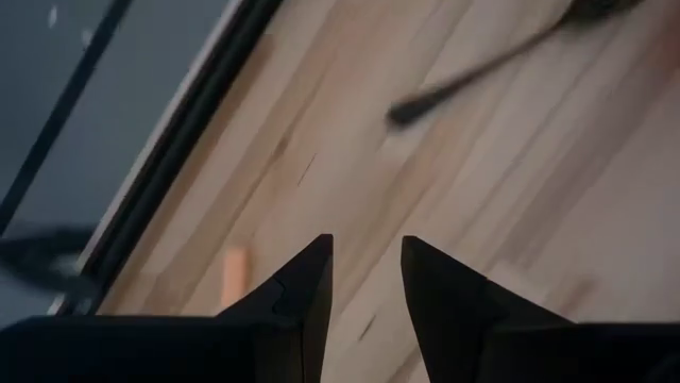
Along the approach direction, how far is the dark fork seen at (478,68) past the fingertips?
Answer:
Approx. 17.4 cm
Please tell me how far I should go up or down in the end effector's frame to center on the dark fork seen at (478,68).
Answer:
5.7 cm up
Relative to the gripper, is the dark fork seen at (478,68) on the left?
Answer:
Nope
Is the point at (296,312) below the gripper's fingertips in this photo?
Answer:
Yep
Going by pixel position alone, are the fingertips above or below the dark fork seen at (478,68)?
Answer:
Below
